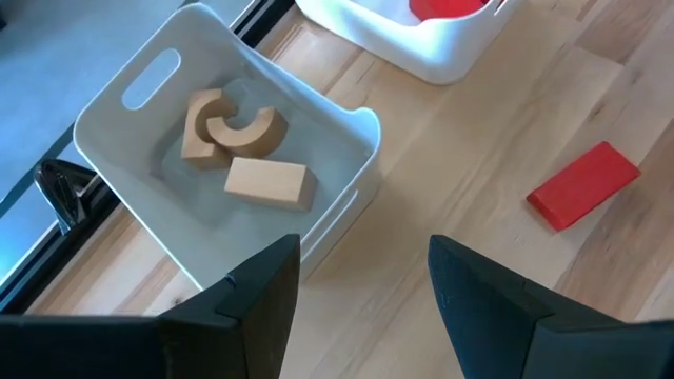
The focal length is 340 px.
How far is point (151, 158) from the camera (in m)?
0.303
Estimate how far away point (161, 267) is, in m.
0.288
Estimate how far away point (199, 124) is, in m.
0.283
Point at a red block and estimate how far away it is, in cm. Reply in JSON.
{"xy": [583, 184], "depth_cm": 22.1}
